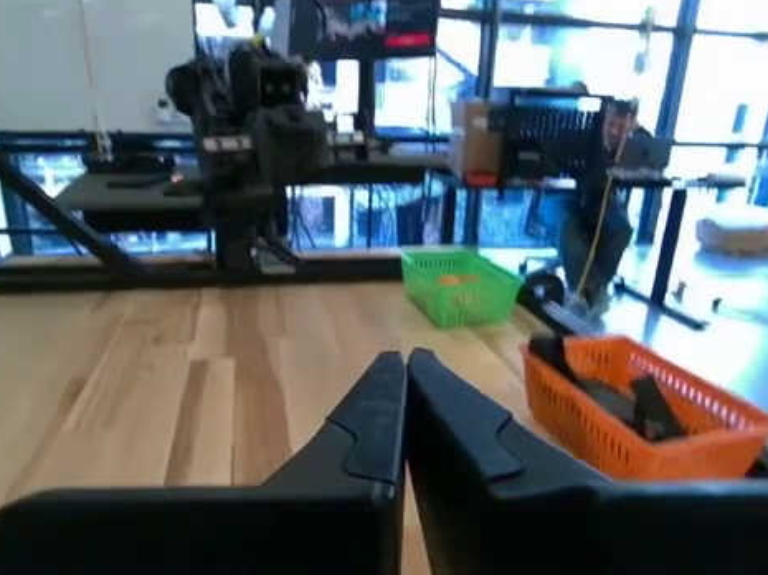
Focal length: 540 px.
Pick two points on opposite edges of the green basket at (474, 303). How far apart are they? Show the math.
Actual size ≈ 14.9 cm
Edge pixels: (406, 289), (520, 286)
Size in pixels = √((520 - 406)² + (289 - 286)²) = 114 px
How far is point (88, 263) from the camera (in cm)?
76.7
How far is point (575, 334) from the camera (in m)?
0.587
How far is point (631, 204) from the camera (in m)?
3.058
